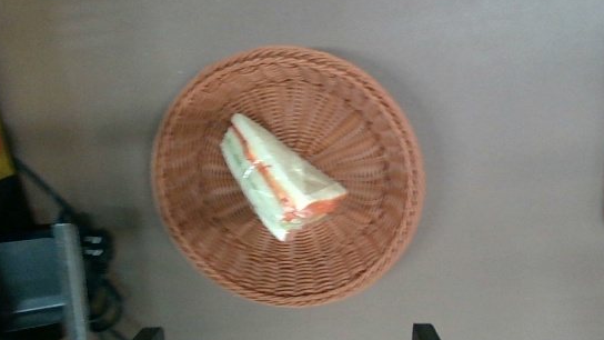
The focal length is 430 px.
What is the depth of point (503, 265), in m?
0.537
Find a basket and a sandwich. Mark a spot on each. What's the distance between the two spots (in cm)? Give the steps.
Basket: at (369, 110), depth ≈ 46.9 cm
Sandwich: at (278, 175), depth ≈ 41.2 cm
Difference across the image ≈ 11.3 cm
Depth difference = 46.9 - 41.2 = 5.7 cm
Straight-line distance = √(difference across the image² + depth difference²) = √(11.3² + 5.7²) = 12.7 cm
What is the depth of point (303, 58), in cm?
44.7
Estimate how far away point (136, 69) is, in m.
0.491
